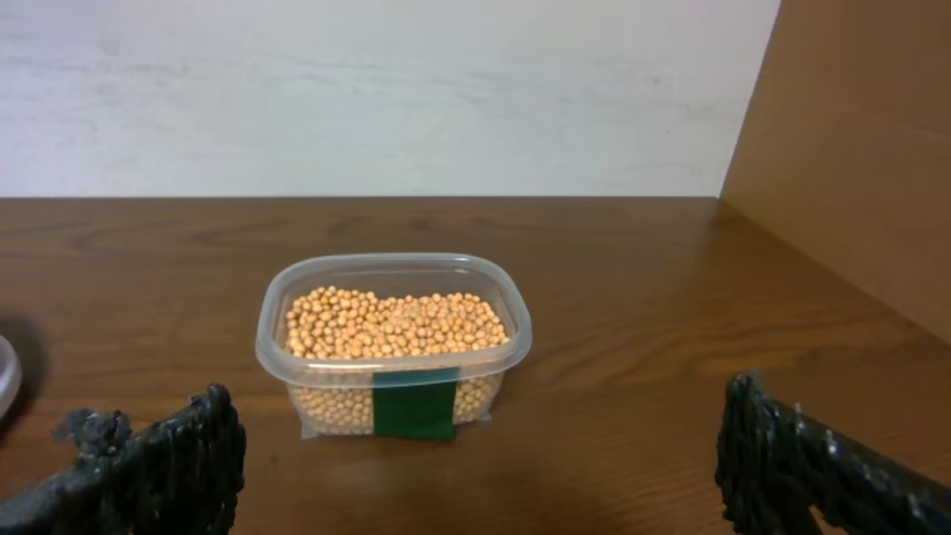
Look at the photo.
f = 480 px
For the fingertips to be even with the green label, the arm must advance 142mm.
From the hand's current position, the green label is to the left.
